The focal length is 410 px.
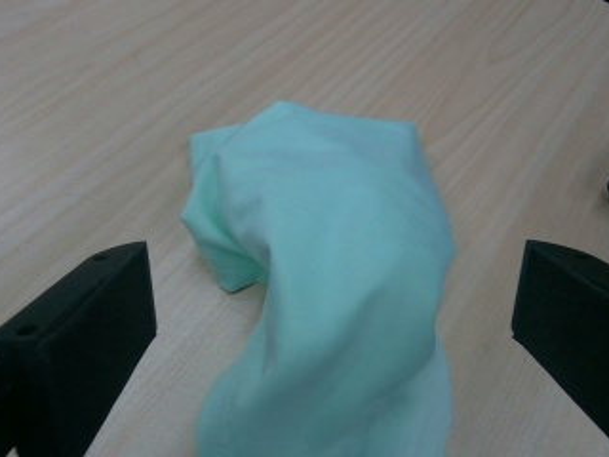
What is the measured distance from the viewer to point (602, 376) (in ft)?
0.236

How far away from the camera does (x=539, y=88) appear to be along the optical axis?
0.265 meters

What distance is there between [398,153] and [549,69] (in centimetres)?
17.2

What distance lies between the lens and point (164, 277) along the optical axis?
18.2 centimetres

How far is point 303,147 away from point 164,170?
0.081 meters

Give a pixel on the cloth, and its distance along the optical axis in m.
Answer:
[326, 250], 0.127 m

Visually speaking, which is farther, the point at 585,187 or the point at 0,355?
the point at 585,187

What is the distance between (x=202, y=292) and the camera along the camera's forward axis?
0.592 ft

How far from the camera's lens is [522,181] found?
0.751ft

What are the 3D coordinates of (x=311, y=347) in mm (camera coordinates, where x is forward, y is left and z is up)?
(115, -2, -33)

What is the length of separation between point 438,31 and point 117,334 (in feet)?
0.927

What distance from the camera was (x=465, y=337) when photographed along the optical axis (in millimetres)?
185

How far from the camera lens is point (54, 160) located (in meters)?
0.202

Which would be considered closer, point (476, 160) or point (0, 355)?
point (0, 355)

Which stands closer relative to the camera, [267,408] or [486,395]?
[267,408]

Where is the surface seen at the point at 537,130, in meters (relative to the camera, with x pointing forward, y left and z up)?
(0.248, -0.140, 0.059)

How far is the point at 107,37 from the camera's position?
24.4 centimetres

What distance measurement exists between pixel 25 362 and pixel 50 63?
0.751ft
